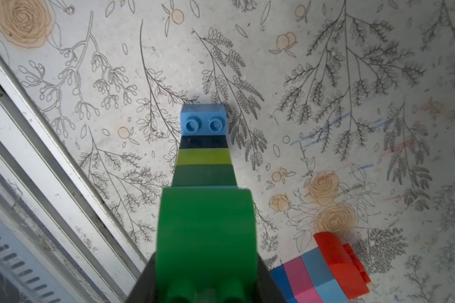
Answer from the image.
**How big is the sideways gap from the hand to the blue brick at pixel (323,281), and which way? [m] Reply in plain English.**
Relative to the jaws, the side-to-side position of the blue brick at pixel (323,281) is 0.102 m right.

**how far ahead of the gripper tips is the blue brick at pixel (323,281) along its axis
[m] Reply in plain English.**
Along the gripper's pointing direction, the blue brick at pixel (323,281) lies ahead of the fingertips by 0.063 m.

